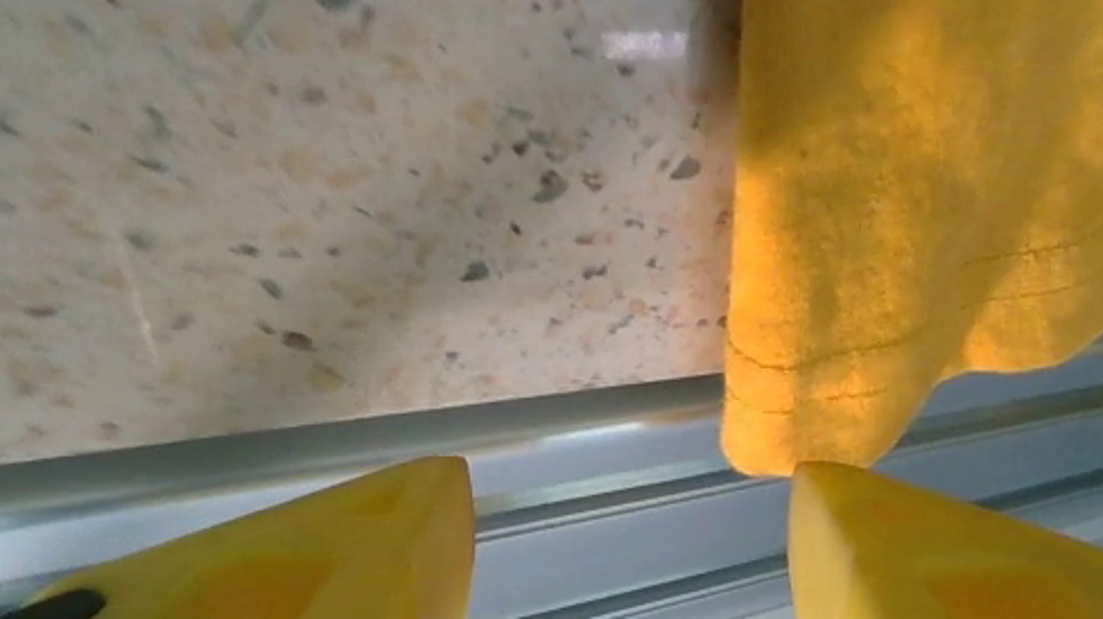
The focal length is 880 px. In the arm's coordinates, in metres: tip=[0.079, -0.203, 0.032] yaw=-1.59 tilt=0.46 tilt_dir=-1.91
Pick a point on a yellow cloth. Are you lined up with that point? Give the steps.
Yellow cloth: pixel (1040, 10)
Spot straight below the gripper: (551, 360)
Gap right in the image ≈ 0.062 m
Gap up in the image ≈ 0.037 m
Image right, in the arm's axes = (cos(yaw), sin(yaw)) = (cos(-1.59), sin(-1.59)) = (-0.019, -1.000)
Image up, in the arm's axes = (-sin(yaw), cos(yaw)) = (1.000, -0.019)
Move = gap right * image right + gap up * image up = 0.062 * (-0.019, -1.000) + 0.037 * (1.000, -0.019) = (0.036, -0.063) m
Goal = tip + move = (0.079, -0.203) + (0.036, -0.063) = (0.115, -0.266) m
Distance to move = sqrt(0.036^2 + (-0.063)^2) = 0.073 m
Lined up (within 0.02 m)? 0.073 >= 0.02, so no
